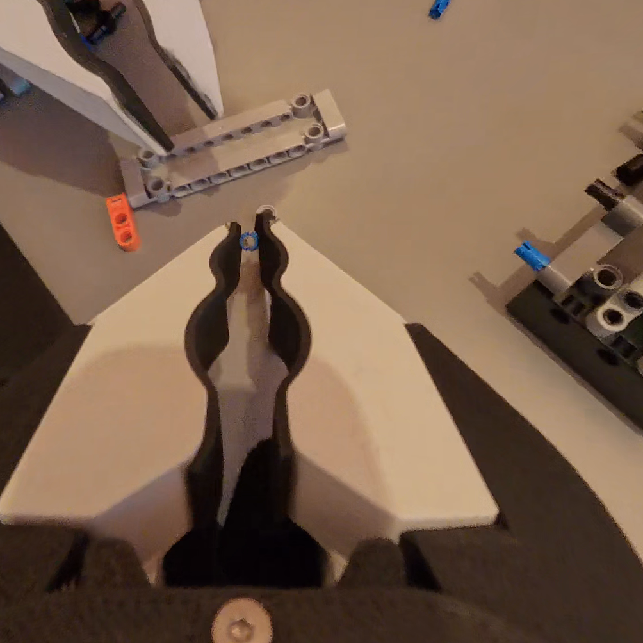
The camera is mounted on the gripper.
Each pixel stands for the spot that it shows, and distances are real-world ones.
Tell me the distance between the spot at pixel x=47, y=73 and the spot at pixel x=583, y=428. -> 18.9 cm
How far from the camera would you say the spot at pixel x=160, y=202 is? -> 19.5 cm, roughly.
How far off is the spot at pixel x=583, y=428 from whoever took this picture? -> Close to 17.6 cm.
Could you work out the distance between the spot at pixel x=160, y=202 and the spot at pixel x=453, y=504? -> ~16.4 cm
What distance is the spot at pixel x=156, y=182 from the camera at? -> Around 19.0 cm.
How far away does the spot at pixel x=524, y=445 sit from the point where this was shot? -> Maybe 8.0 cm.
the spot at pixel x=47, y=73 or the spot at pixel x=453, y=504 nearer to camera -> The spot at pixel x=453, y=504 is closest.
